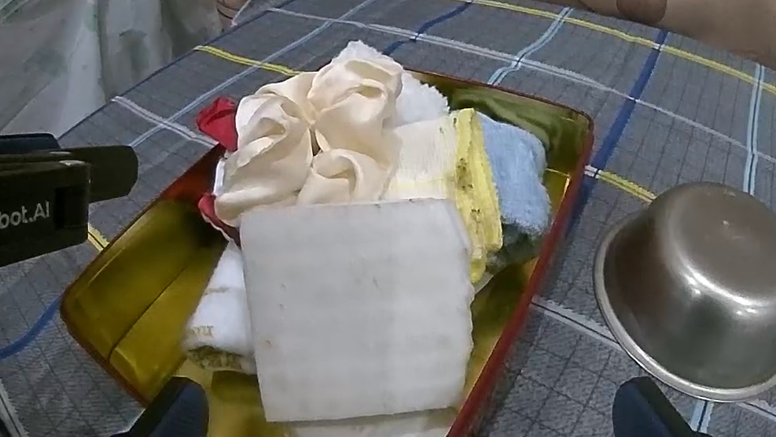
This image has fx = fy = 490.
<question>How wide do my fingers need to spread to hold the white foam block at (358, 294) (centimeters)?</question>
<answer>7.1</answer>
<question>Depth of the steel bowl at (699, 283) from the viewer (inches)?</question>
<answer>7.2</answer>
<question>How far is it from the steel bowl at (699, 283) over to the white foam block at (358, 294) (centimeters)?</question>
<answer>14.4</answer>
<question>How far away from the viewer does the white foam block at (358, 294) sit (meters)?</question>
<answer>0.151</answer>
